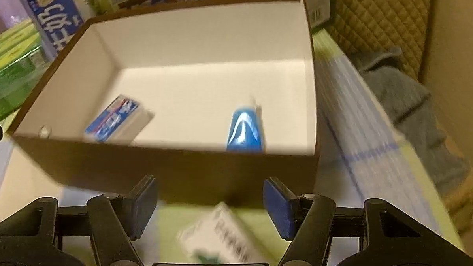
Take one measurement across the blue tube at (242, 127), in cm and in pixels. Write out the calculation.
Physical size ~ 3.7 cm
Edges: (230, 127), (260, 127)
Size in pixels = 260 - 230 = 30 px
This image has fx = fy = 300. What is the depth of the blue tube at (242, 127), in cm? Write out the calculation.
Depth = focal length * physical size / size in pixels = 300 * 3.7 / 30 = 37.0 cm
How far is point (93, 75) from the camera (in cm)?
46.4
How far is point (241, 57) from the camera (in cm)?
45.2
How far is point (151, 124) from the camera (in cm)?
41.6
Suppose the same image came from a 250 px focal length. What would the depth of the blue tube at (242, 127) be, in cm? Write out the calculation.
Depth = focal length * physical size / size in pixels = 250 * 3.7 / 30 = 30.8 cm
